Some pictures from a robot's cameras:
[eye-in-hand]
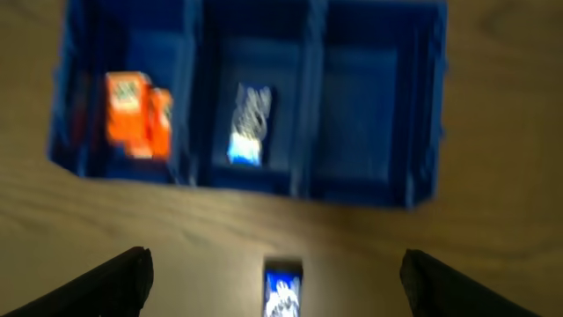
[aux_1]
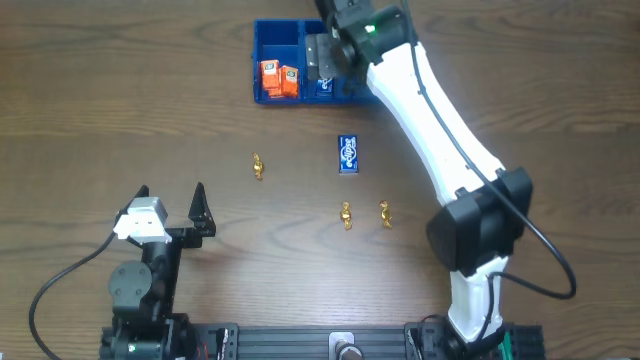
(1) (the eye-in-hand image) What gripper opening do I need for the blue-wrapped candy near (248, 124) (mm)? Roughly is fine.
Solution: ~37 millimeters
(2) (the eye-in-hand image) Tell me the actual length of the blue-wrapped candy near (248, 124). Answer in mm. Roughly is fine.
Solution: ~73 millimeters
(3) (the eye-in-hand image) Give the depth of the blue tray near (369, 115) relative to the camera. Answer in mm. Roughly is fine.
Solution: ~296 millimeters
